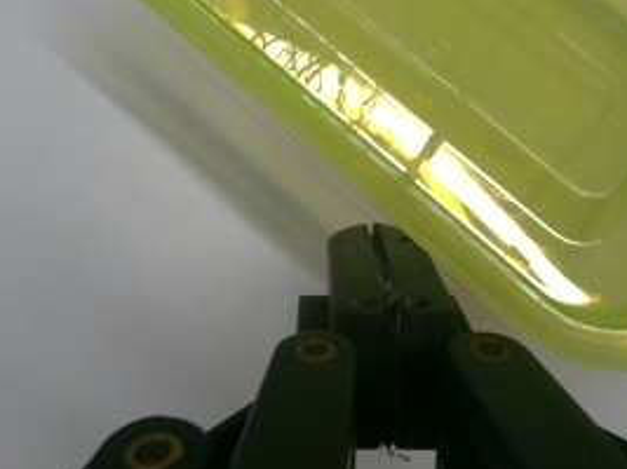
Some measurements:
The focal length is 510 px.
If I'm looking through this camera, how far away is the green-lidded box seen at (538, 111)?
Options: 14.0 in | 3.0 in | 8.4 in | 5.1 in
5.1 in
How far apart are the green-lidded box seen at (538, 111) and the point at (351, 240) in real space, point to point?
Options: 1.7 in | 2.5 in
2.5 in
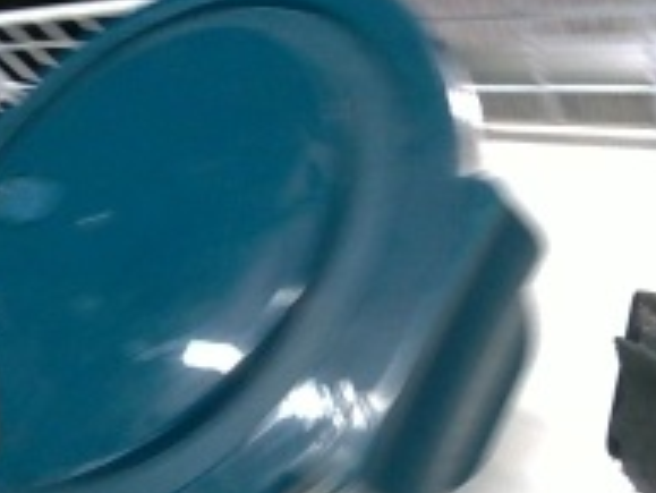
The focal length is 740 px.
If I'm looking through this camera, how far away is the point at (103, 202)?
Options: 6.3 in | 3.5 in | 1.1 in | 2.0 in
6.3 in
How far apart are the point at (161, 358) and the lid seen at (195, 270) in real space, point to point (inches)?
0.7 in
